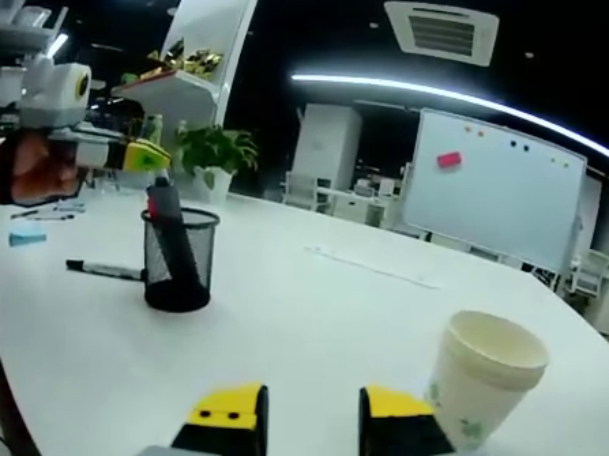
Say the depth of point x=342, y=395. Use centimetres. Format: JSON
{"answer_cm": 20.1}

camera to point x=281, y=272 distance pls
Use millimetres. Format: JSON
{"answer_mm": 455}

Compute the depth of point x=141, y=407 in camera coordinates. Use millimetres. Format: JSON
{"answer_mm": 142}

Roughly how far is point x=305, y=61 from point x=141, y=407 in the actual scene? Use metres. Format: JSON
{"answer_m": 4.577}

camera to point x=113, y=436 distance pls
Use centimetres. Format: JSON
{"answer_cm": 11.0}

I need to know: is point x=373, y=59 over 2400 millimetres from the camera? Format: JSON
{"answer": true}

